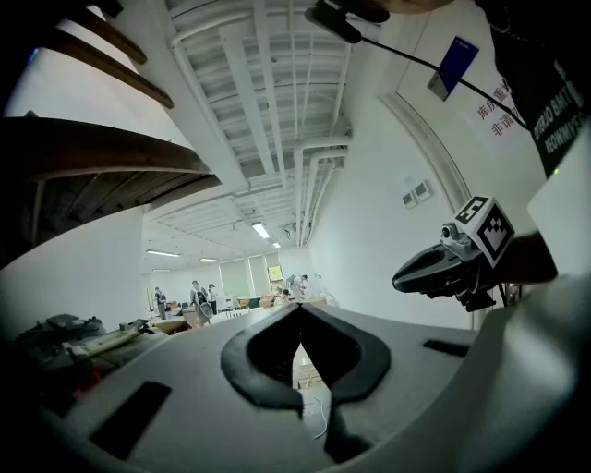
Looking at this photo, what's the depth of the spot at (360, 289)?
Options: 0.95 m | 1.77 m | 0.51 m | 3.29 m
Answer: 1.77 m
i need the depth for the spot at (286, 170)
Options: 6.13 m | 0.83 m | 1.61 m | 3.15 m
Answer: 1.61 m
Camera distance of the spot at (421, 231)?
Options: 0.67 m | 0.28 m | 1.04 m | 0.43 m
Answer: 0.67 m
